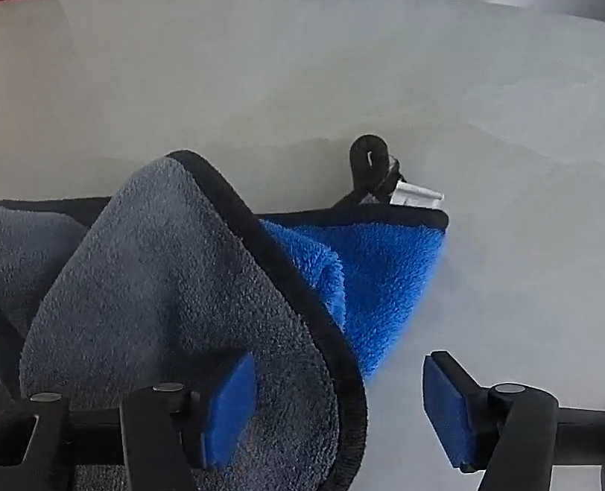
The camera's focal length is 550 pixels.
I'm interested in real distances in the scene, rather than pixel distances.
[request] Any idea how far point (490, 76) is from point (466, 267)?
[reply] About 148 mm
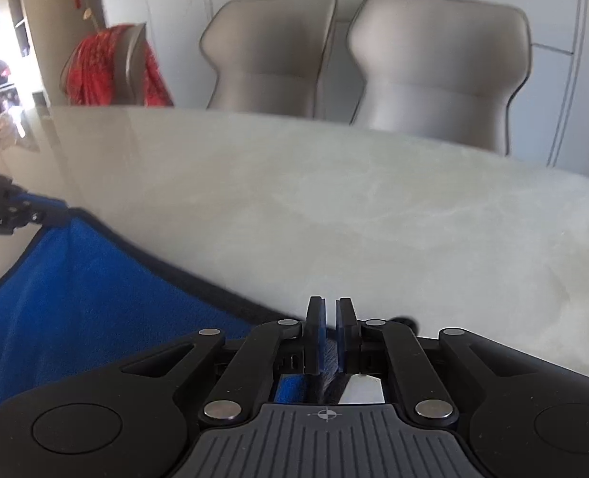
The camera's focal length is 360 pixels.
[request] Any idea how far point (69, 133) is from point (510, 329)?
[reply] About 705 mm
